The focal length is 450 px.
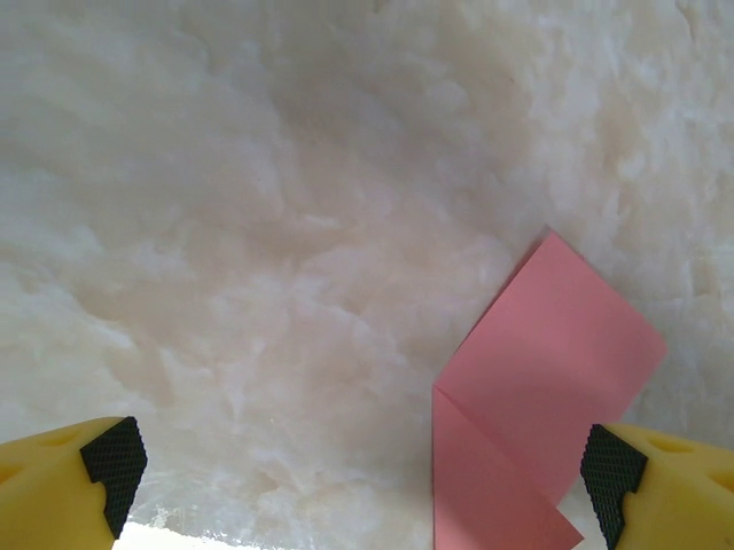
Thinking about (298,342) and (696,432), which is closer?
(298,342)

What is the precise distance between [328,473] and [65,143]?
0.159m

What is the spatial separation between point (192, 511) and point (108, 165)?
130 mm

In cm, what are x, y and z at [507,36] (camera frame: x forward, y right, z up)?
(21.9, 7.2, 11.9)

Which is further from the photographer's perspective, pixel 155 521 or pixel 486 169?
pixel 486 169

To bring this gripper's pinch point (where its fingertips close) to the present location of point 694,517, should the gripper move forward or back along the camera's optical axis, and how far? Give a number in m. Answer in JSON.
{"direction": "back", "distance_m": 0.029}

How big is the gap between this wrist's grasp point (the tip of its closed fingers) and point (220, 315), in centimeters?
9.5

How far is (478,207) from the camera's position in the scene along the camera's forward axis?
21.8cm

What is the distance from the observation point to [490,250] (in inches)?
8.74

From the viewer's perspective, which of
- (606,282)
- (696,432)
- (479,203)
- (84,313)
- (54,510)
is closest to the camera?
(54,510)

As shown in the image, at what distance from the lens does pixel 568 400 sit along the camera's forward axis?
252 mm

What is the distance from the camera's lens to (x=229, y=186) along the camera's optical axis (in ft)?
0.553

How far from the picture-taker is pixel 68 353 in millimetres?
150

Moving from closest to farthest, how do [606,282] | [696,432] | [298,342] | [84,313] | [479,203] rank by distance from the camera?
[84,313], [298,342], [479,203], [606,282], [696,432]

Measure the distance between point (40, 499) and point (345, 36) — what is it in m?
0.182

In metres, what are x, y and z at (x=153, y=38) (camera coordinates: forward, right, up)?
(0.155, -0.071, 0.083)

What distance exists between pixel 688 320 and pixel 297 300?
270 millimetres

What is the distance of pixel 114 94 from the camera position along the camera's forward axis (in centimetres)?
15.1

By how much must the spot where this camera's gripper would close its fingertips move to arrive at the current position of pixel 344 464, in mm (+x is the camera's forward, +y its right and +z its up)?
(102, -7, -46)

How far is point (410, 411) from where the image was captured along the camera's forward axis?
8.20 inches

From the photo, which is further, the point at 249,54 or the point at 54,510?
the point at 249,54

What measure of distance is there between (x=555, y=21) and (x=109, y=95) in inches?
8.46

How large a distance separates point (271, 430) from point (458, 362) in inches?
3.67

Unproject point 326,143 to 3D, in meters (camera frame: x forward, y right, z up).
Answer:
(0.183, -0.013, 0.055)

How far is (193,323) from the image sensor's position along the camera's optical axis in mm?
166

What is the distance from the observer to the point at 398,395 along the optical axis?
0.205 m

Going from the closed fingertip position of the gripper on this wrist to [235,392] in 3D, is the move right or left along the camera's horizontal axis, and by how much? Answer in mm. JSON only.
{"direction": "left", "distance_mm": 49}
